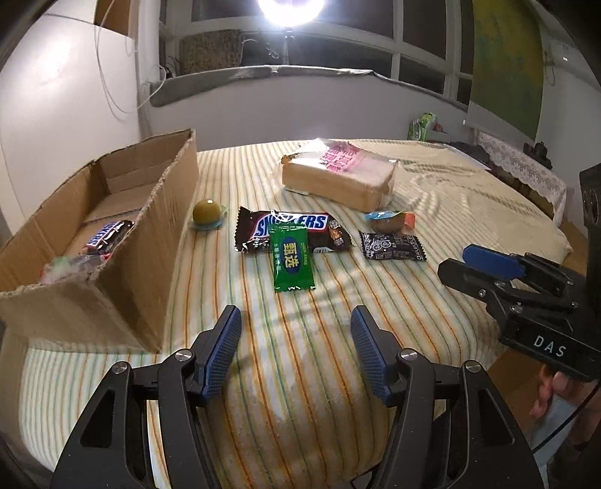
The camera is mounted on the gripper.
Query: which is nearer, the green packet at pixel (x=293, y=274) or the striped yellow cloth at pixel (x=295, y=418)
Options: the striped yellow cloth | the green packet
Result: the striped yellow cloth
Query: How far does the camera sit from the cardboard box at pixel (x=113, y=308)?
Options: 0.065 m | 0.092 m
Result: 0.065 m
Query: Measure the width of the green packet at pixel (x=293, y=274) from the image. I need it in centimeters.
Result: 2.3 cm
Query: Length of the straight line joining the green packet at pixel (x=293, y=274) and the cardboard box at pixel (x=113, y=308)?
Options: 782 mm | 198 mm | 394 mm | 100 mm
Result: 100 mm
